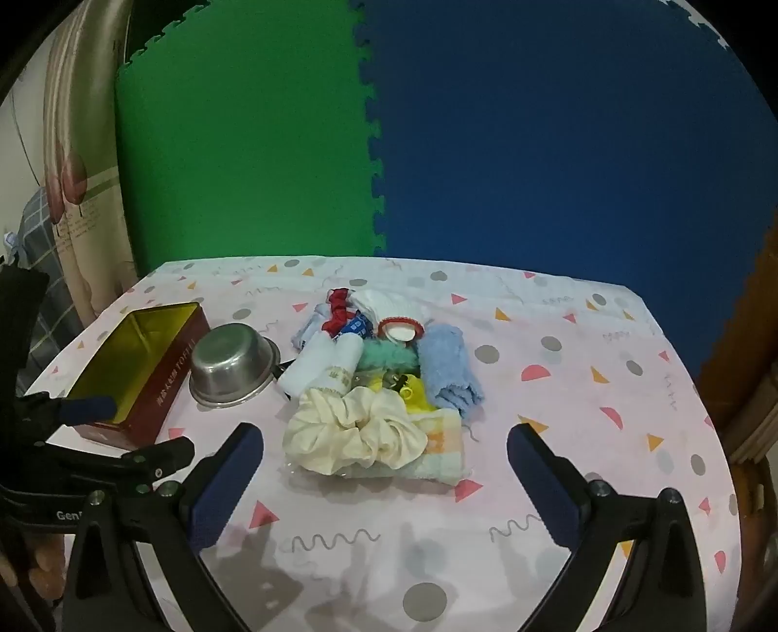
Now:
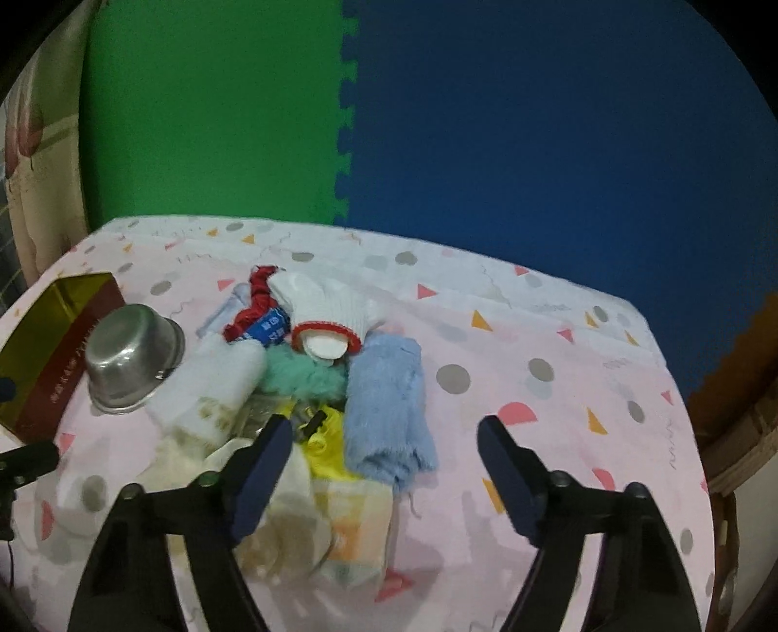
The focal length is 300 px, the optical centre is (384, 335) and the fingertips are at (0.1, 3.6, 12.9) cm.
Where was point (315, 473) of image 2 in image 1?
[408, 411]
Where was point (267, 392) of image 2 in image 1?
[364, 367]
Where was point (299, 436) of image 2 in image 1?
[392, 390]
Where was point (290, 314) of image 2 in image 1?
[370, 317]
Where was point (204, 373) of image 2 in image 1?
[321, 356]
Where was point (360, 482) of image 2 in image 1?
[437, 410]
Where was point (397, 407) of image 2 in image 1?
[455, 362]
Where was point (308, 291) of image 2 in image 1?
[381, 301]
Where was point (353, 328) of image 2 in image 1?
[418, 320]
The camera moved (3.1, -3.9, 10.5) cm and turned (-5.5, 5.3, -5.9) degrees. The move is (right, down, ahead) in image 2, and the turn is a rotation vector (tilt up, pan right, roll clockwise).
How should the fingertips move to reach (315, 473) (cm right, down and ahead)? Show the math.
Same point in image 1: (408, 411)
Lens distortion: too large to triangulate
Estimated depth ≈ 16.3 cm
Right of the camera ≈ -4.1 cm
Down from the camera ≈ 8.3 cm
From the fingertips = (right, down, depth) - fingertips = (-4.1, 8.3, 16.3) - (0.1, 3.6, 12.9) = (-4.2, 4.7, 3.4) cm
Would closing now pinch that exact spot? no
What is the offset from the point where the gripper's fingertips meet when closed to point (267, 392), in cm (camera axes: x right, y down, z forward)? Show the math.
Same point in image 1: (364, 367)
Lens distortion: too large to triangulate
Estimated depth ≈ 19.4 cm
Right of the camera ≈ -8.1 cm
Down from the camera ≈ 3.9 cm
From the fingertips = (right, down, depth) - fingertips = (-8.1, 3.9, 19.4) - (0.1, 3.6, 12.9) = (-8.2, 0.3, 6.5) cm
Would closing now pinch that exact spot? no
